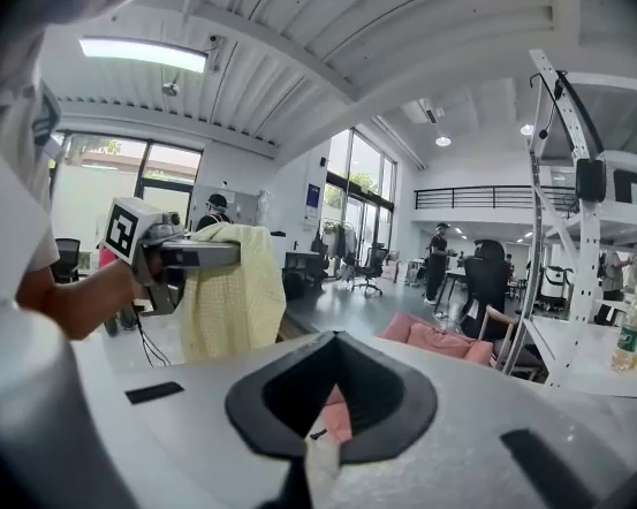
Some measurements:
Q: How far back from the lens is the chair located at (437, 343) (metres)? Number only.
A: 0.830
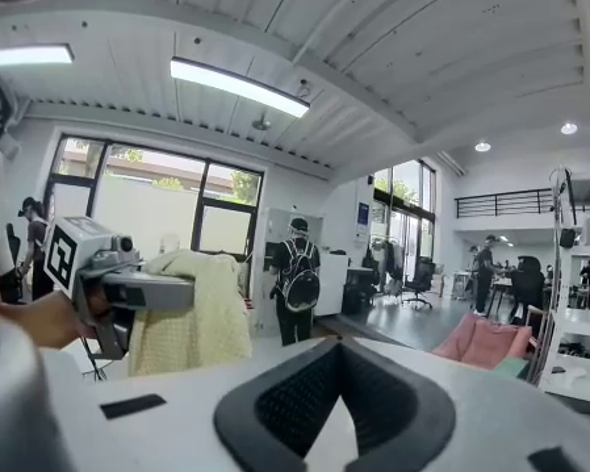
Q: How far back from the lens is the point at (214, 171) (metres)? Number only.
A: 3.267
